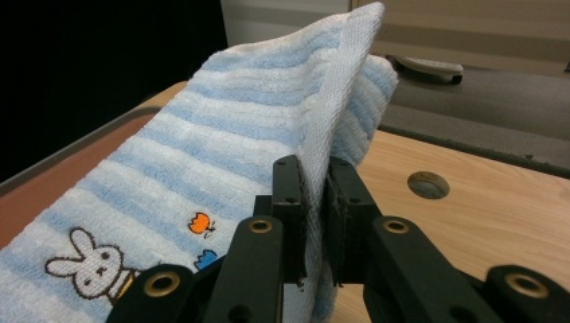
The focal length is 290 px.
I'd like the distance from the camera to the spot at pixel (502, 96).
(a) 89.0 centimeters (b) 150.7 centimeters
(b)
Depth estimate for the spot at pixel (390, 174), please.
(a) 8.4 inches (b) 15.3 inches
(b)
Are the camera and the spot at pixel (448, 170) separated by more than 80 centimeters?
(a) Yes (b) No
(b)
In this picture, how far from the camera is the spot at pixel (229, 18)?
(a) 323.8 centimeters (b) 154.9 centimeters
(b)
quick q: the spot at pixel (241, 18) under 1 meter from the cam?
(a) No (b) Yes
(a)
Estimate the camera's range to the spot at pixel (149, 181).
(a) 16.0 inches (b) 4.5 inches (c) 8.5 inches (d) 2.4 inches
(b)
